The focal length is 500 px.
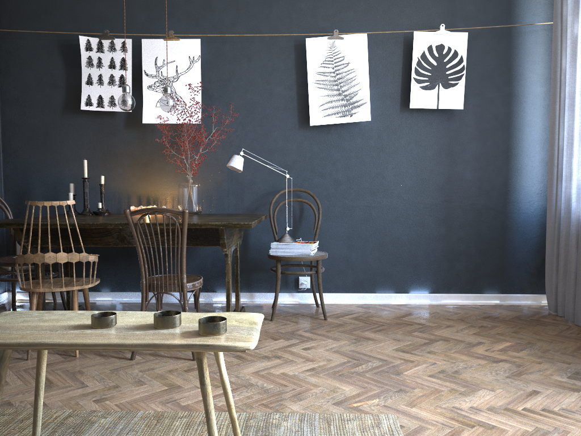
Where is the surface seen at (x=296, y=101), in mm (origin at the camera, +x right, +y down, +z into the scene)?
(47, -980, 3954)

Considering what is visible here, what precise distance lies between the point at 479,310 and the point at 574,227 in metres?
0.89

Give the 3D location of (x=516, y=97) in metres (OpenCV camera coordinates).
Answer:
(1.74, -0.99, 3.89)

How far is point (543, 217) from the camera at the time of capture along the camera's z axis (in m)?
3.95

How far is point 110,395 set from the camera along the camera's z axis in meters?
2.22

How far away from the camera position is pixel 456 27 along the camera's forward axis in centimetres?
387

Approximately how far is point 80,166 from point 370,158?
2.32m

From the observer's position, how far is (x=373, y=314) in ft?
12.0

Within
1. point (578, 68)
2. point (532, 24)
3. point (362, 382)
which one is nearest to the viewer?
point (362, 382)

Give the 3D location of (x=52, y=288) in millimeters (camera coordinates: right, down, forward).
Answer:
(-1287, 335, 2719)

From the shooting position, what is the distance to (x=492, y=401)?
7.07ft

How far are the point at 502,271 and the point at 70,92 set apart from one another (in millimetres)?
3728

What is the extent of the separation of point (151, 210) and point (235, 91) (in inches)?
69.2

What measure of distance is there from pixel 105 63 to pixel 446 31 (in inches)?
103

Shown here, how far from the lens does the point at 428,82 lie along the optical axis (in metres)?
3.80

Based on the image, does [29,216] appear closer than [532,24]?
No

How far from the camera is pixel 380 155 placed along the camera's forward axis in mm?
3961

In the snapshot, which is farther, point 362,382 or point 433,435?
point 362,382

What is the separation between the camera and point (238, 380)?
2.40 meters

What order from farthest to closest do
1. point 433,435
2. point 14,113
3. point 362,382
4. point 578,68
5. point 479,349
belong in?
point 14,113 > point 578,68 > point 479,349 > point 362,382 > point 433,435

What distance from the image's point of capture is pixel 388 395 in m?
2.21

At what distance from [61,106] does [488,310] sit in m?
3.69

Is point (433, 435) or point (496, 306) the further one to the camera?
point (496, 306)
